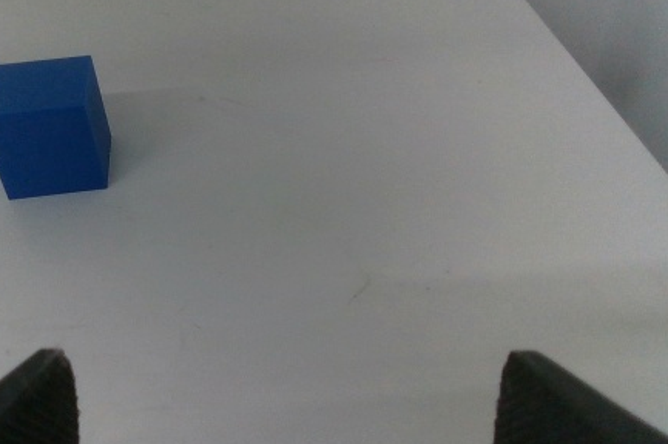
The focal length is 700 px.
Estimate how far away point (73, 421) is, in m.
0.114
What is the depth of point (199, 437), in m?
0.256
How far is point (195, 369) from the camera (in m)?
0.279
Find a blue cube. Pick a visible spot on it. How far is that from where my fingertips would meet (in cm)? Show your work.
Where the fingertips would meet: at (290, 395), depth ~ 11.9 cm
Blue cube: at (40, 113), depth ~ 33.6 cm
Ahead = object depth - fingertip depth = 33.6 - 11.9 = 21.7 cm
Right of the fingertips ~ -10.8 cm
Down from the fingertips ~ -7.8 cm
Distance = sqrt(ahead**2 + right**2 + down**2) = sqrt(21.7**2 + (-10.8)**2 + (-7.8)**2) = 25.5 cm
